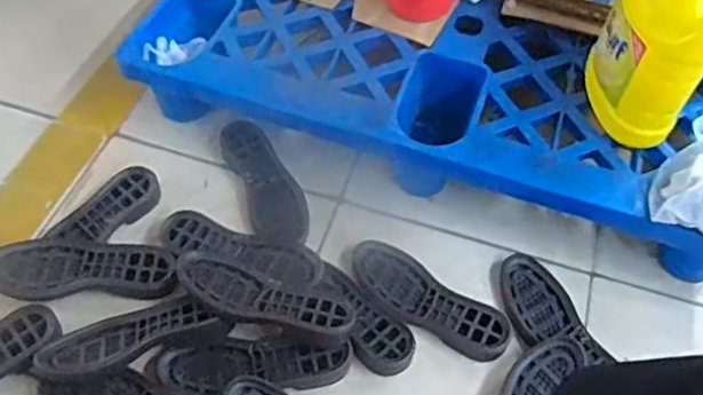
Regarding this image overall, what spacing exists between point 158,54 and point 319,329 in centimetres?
53.8

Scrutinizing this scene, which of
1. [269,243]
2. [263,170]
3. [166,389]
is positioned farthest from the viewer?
[263,170]

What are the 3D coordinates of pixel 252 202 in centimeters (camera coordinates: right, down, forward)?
(-15.6, 0.7, 105.7)

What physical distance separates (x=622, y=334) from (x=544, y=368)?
0.551 feet

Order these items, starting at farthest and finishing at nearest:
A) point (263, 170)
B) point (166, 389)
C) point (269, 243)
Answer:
point (263, 170)
point (269, 243)
point (166, 389)

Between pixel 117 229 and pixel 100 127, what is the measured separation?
22.4 centimetres

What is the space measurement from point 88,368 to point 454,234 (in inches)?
21.84

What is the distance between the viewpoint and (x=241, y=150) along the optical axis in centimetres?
111.9

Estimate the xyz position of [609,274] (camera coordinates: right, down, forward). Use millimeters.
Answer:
(392, 116, 1024)

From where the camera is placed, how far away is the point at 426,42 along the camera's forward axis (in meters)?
1.093

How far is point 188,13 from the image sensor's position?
113.2cm

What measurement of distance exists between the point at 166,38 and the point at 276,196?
12.67 inches

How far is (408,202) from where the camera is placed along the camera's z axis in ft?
3.592

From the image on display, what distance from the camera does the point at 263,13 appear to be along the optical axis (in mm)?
1131

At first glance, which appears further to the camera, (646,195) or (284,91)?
(284,91)

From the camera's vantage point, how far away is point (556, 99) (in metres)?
1.042

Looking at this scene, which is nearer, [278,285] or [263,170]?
[278,285]

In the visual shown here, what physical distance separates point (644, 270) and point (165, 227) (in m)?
0.726

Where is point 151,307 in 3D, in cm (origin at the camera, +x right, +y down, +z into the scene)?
(-27.8, 15.2, 93.9)

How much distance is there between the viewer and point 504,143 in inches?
39.00

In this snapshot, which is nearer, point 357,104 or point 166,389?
point 166,389

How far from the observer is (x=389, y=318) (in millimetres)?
928

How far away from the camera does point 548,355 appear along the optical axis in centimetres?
89.9
